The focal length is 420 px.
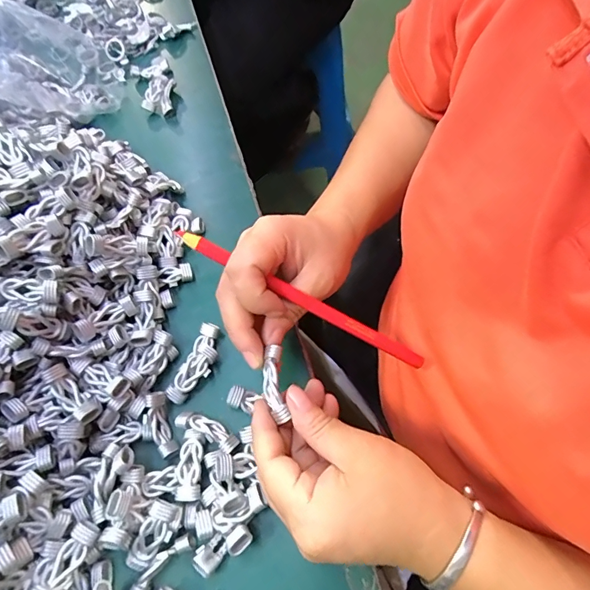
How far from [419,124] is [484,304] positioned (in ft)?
0.566

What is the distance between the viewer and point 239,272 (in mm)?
232

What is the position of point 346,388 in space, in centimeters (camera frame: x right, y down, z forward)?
(5.8, 10.4, 46.2)

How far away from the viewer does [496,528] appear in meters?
0.196

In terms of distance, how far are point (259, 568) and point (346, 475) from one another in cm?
10.1

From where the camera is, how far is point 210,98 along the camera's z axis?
0.450 m

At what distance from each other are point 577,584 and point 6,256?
36.5 centimetres

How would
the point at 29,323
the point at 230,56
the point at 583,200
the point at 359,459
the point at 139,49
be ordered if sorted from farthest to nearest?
the point at 230,56
the point at 139,49
the point at 29,323
the point at 359,459
the point at 583,200

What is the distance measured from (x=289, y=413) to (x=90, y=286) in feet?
0.598

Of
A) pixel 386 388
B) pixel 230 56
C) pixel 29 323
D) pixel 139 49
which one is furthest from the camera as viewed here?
pixel 230 56

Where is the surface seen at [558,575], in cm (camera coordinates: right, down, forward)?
(11.9, 12.6, 18.7)

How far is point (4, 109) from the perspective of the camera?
1.363ft

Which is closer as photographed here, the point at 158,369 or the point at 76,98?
the point at 158,369

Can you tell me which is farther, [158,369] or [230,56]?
[230,56]

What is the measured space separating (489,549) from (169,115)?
450mm

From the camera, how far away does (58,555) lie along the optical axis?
23.9 centimetres

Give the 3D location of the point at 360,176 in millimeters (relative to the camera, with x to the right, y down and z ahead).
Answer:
(49, -89, 313)

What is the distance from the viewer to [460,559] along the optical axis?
0.628 feet

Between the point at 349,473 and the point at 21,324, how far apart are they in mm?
226

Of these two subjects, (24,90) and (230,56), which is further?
(230,56)

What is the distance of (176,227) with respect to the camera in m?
0.359

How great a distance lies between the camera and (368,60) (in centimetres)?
172.7

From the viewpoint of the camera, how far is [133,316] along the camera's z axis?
31.4 cm
